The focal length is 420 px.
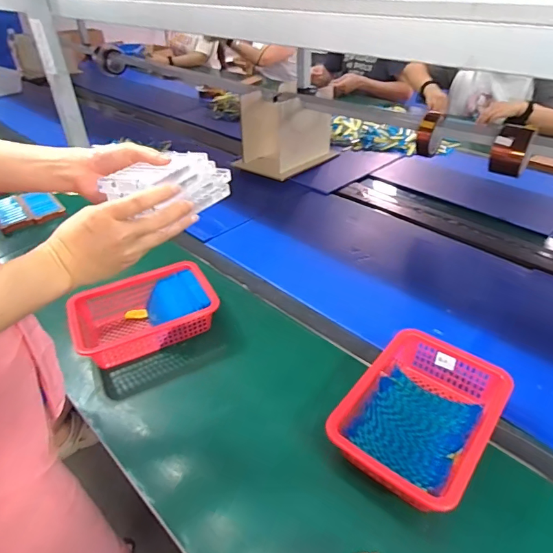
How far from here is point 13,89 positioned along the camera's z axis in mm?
1825

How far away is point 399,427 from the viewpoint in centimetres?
50.3

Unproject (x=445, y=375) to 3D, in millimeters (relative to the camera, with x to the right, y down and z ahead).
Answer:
(244, 143, 606)

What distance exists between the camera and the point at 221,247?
36.50 inches

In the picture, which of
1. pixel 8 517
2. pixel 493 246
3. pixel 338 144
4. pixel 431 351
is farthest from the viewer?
pixel 338 144

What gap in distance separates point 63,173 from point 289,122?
738 millimetres

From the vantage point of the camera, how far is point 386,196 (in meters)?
1.100

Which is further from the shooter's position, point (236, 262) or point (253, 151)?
point (253, 151)

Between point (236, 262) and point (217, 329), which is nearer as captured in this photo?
point (217, 329)

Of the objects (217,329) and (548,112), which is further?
(548,112)

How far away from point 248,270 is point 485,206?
688 mm

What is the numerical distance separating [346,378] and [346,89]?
1683 mm

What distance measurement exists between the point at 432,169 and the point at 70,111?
39.68 inches

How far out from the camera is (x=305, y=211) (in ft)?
3.448

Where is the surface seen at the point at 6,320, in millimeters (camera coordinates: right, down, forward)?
(-229, 38, 356)

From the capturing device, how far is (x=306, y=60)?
1.576m

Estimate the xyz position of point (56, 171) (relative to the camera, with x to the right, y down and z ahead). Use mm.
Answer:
(-247, -118, 473)

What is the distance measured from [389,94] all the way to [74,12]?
1447 mm

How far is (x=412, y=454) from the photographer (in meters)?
0.474

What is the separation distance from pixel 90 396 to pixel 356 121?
126.6 centimetres

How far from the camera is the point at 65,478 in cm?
49.8

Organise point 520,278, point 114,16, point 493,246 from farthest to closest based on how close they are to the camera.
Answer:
point 114,16 → point 493,246 → point 520,278

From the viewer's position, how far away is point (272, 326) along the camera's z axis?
26.71 inches
